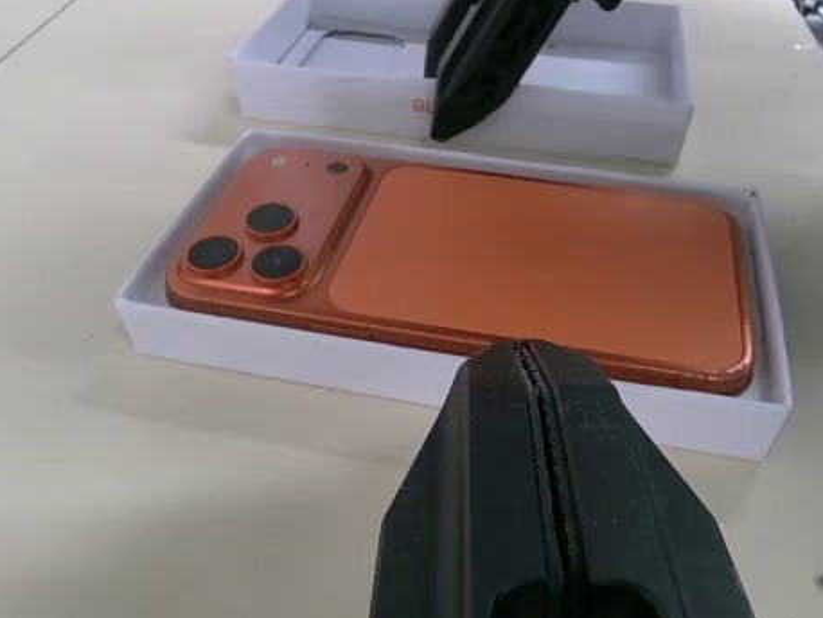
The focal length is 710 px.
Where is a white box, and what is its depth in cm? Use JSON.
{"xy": [743, 424], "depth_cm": 15.9}
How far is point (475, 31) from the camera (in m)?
0.230
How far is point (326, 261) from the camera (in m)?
0.184
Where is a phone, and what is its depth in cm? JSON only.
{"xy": [371, 248], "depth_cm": 18.8}
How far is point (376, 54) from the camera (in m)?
0.316
